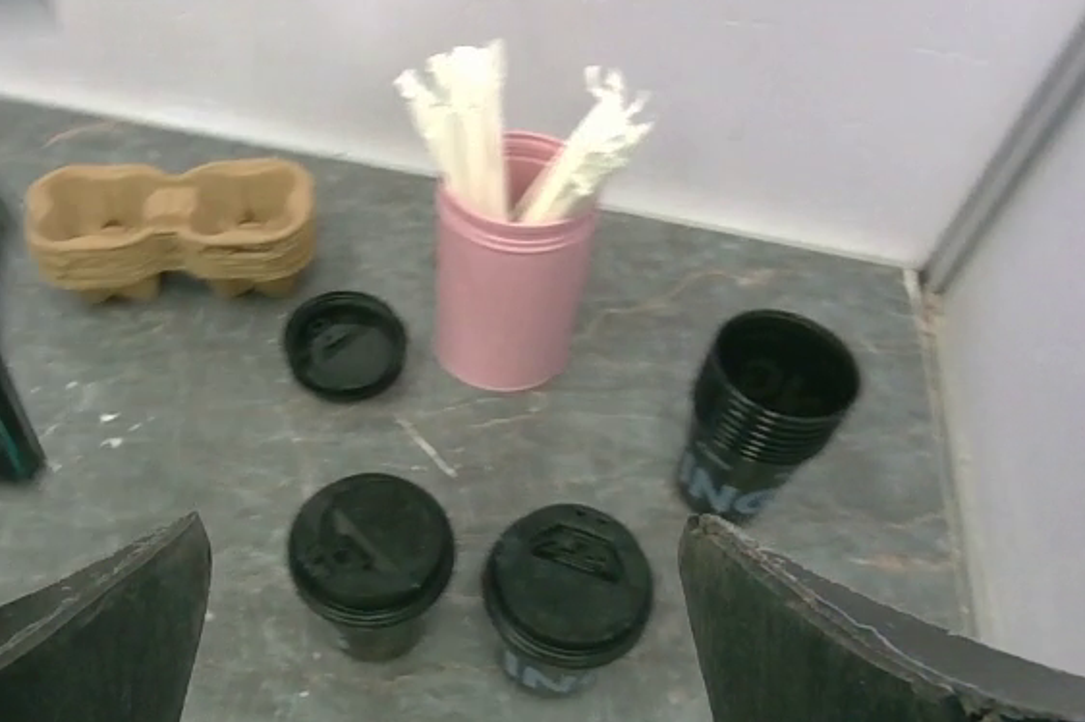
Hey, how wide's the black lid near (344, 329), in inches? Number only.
3.6
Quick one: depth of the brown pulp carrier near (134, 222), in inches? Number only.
26.3
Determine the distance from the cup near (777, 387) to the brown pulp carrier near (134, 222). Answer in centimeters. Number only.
50.3
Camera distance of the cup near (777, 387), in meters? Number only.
0.538
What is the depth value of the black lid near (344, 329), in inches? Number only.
25.3
